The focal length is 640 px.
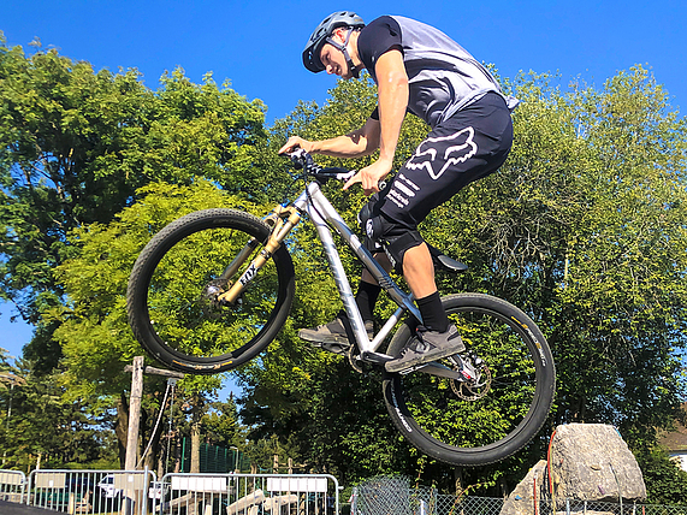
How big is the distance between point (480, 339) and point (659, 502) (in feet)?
49.7

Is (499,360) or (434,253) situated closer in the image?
(434,253)

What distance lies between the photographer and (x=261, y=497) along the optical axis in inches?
537

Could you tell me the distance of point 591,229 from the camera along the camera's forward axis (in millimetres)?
22478

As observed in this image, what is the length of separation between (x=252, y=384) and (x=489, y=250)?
40.9 feet

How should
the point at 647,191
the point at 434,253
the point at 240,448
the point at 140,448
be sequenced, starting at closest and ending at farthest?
the point at 434,253 → the point at 647,191 → the point at 140,448 → the point at 240,448

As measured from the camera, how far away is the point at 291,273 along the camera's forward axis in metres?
4.20

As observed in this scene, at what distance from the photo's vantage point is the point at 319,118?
3005 centimetres

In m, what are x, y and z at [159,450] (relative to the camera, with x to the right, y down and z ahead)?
(-7.75, 8.15, 27.61)

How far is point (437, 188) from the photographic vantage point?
11.9ft

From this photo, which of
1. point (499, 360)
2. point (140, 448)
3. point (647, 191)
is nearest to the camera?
point (499, 360)

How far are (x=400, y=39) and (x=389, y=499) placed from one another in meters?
16.3

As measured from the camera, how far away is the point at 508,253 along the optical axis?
22645mm

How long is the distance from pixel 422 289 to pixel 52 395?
4516 cm

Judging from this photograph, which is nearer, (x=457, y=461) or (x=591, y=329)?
(x=457, y=461)

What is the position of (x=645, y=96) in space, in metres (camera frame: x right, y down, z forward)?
(15.24, -8.11, 31.86)

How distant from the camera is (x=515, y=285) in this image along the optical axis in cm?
2347

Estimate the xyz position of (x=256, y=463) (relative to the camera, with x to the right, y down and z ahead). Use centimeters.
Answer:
(-822, 1967, 6188)

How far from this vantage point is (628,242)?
865 inches

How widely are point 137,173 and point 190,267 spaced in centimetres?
1888

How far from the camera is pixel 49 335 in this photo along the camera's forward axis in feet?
96.4

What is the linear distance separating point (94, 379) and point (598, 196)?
1918 cm

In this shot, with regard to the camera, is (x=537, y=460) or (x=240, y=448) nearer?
(x=537, y=460)
